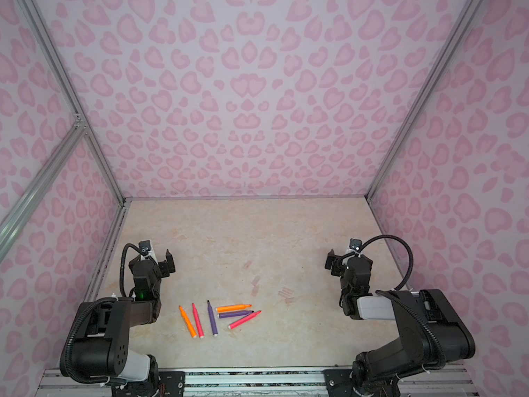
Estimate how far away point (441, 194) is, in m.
0.86
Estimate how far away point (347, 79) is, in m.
0.87
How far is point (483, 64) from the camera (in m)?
0.70
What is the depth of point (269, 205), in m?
1.21
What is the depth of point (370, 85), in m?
0.89
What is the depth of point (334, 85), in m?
0.89
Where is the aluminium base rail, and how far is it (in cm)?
(293, 386), 76.2 cm
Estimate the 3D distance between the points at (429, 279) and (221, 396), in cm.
80.0
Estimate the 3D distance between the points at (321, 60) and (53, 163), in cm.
89.3
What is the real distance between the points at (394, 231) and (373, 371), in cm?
67.6
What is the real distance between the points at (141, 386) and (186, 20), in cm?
102.0
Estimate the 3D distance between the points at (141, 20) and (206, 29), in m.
0.19
